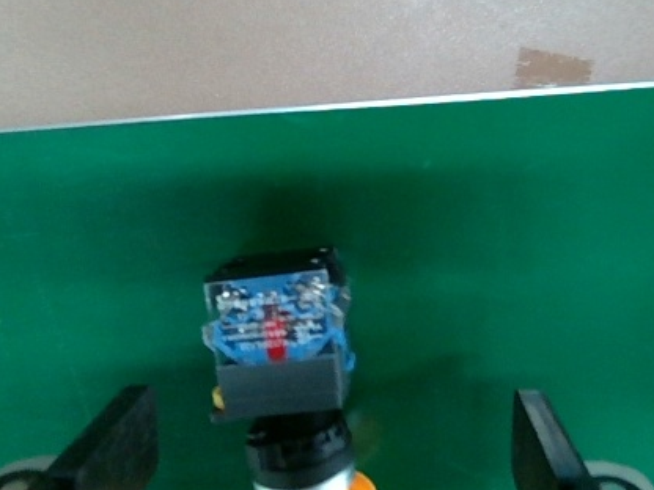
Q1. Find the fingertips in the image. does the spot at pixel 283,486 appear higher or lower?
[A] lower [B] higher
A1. A

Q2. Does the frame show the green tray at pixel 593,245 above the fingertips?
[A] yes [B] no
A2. A

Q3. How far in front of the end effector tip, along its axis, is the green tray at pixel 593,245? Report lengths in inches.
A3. 0.6 inches.

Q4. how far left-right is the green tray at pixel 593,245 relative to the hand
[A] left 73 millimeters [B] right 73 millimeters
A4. B

